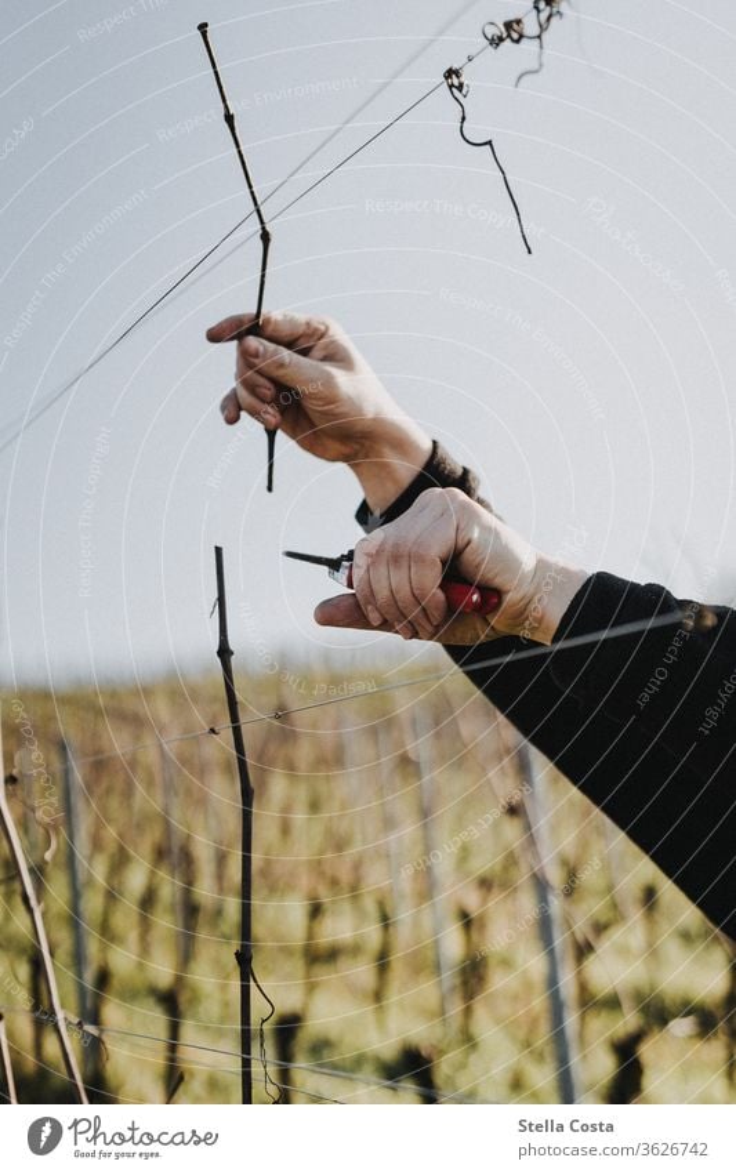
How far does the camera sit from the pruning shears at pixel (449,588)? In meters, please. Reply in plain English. The depth of the pruning shears at pixel (449,588) is 1.077 meters.
